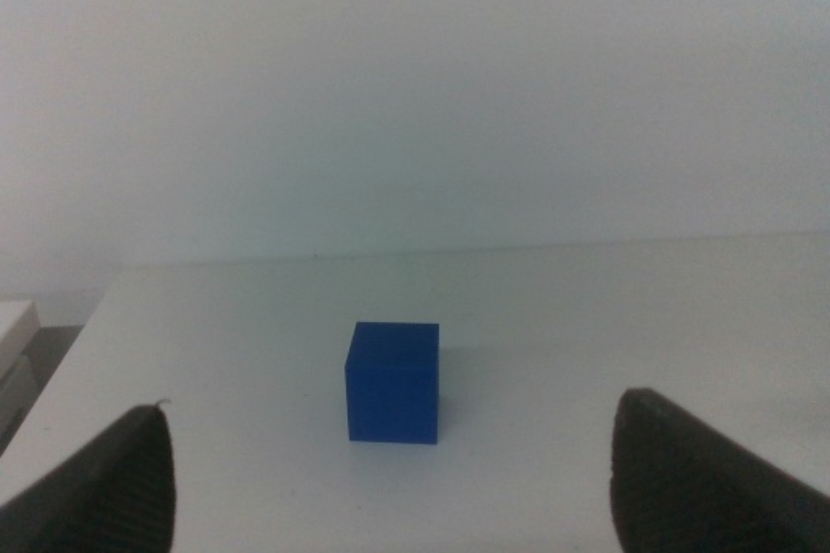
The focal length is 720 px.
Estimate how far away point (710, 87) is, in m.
0.582
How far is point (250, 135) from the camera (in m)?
0.592
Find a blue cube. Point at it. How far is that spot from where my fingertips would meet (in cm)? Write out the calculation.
Where the fingertips would meet: pixel (392, 454), depth ~ 11.9 cm
Blue cube: pixel (391, 367), depth ~ 39.1 cm
Ahead = object depth - fingertip depth = 39.1 - 11.9 = 27.2 cm
Right of the fingertips ~ 0.9 cm
Down from the fingertips ~ 2.4 cm
Total distance = sqrt(ahead**2 + right**2 + down**2) = sqrt(27.2**2 + 0.9**2 + 2.4**2) = 27.3 cm
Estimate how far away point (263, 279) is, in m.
0.607
